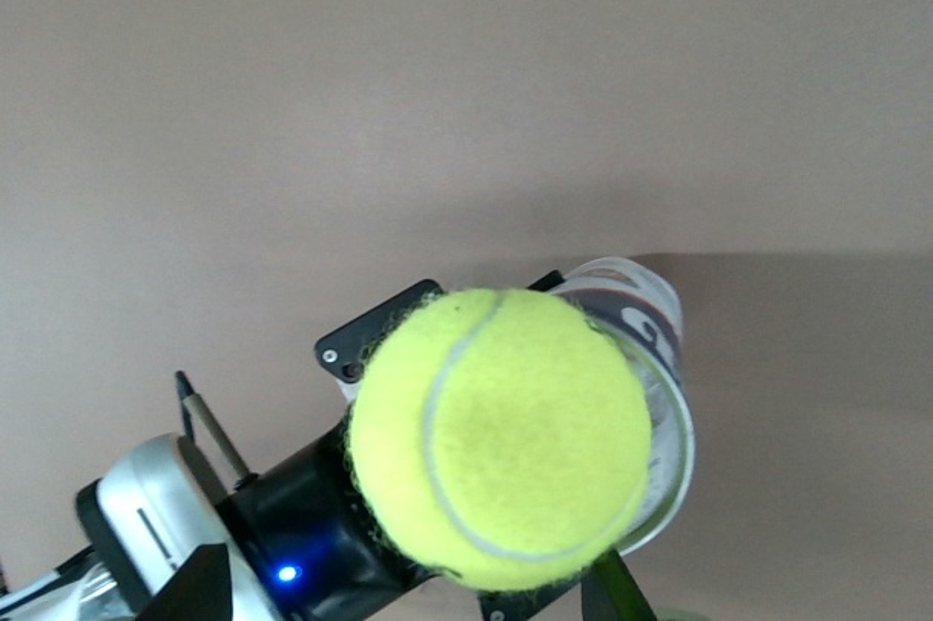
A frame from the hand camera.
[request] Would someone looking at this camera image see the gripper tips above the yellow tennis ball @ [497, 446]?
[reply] No.
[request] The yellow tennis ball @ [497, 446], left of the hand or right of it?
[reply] The yellow tennis ball @ [497, 446]? right.
